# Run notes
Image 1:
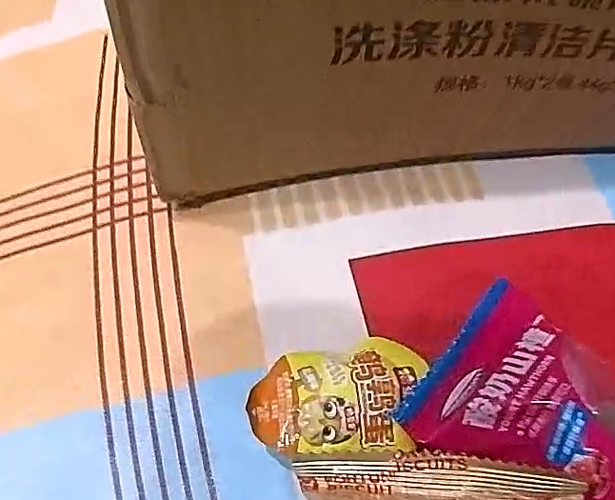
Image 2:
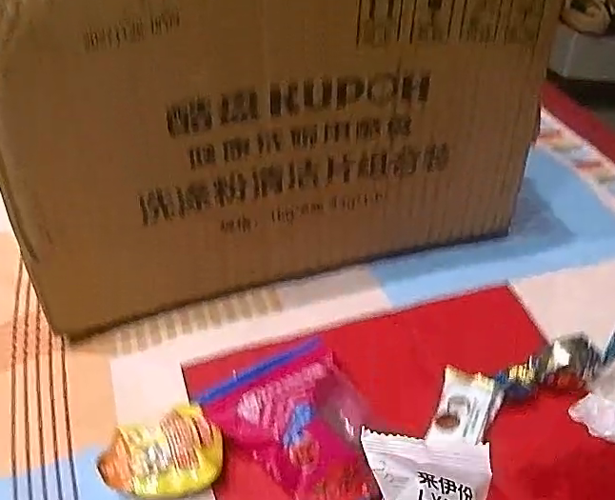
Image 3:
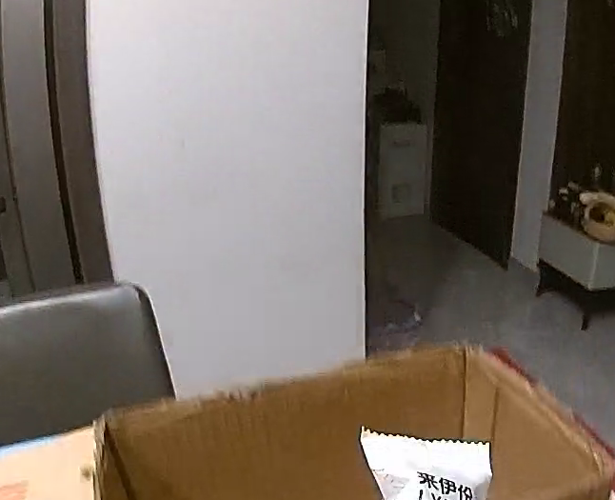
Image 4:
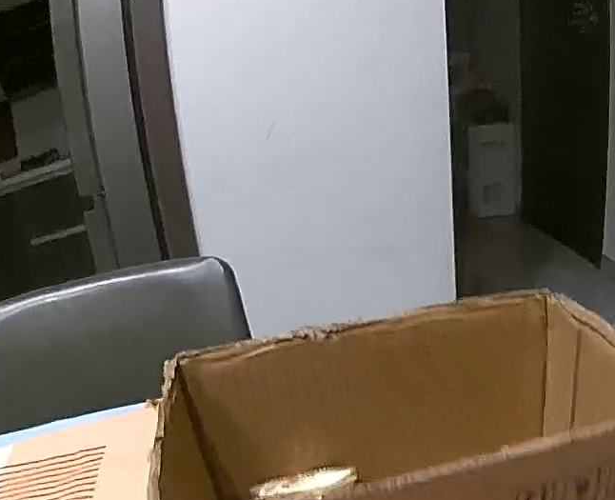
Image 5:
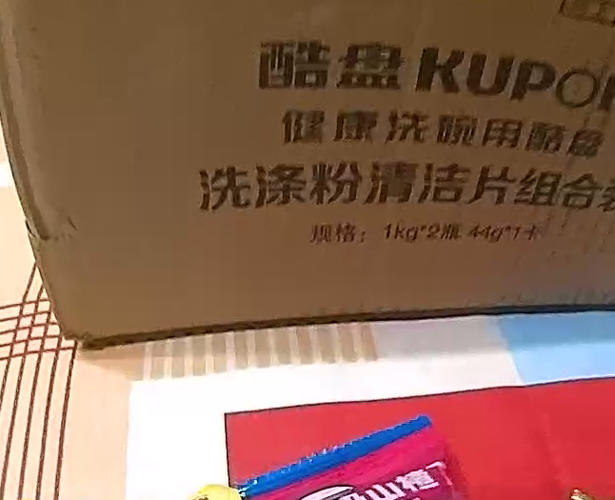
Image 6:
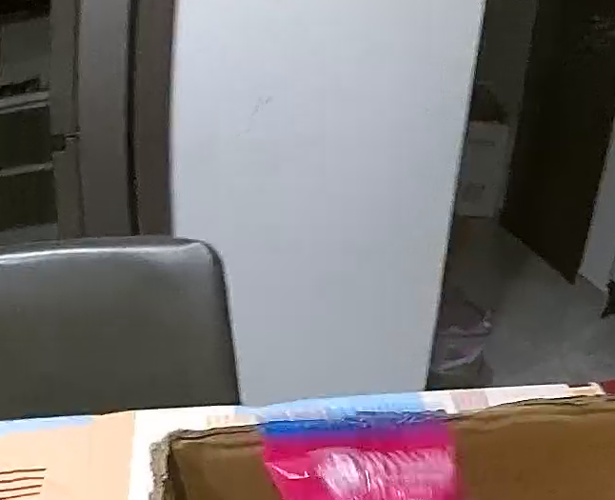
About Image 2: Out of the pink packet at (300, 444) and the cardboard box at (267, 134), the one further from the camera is the cardboard box.
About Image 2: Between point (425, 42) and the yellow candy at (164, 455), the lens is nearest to the yellow candy at (164, 455).
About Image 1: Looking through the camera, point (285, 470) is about 0.147 m away.
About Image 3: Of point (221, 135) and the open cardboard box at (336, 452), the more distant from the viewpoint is point (221, 135).
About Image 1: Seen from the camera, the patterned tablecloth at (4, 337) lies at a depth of 0.171 m.
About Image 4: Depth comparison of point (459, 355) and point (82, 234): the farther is point (82, 234).
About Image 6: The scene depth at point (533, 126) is 3.075 m.
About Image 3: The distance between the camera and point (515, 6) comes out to 2.530 m.
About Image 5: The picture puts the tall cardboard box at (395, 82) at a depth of 0.142 m.
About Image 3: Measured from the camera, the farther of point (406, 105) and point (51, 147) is point (406, 105).
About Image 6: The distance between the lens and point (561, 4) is 2.789 m.
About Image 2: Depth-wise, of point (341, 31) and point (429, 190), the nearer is point (341, 31).
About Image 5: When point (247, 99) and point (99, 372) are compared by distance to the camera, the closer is point (247, 99).
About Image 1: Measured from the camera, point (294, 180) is 0.197 m away.
